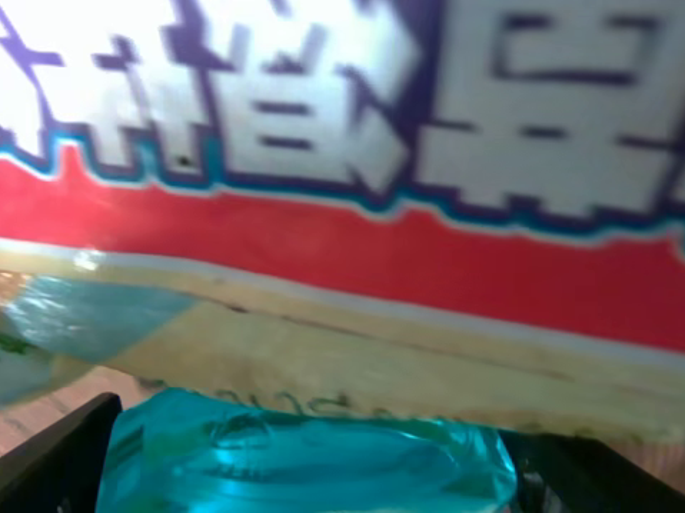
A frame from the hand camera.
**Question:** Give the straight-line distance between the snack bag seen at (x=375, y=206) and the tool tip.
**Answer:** 7.1 centimeters

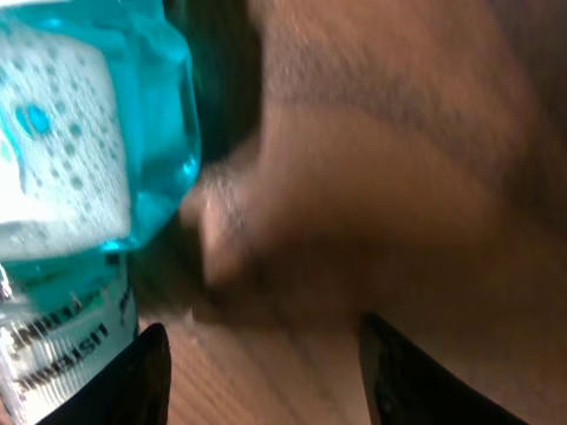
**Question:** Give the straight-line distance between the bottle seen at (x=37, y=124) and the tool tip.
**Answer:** 7.0 centimeters

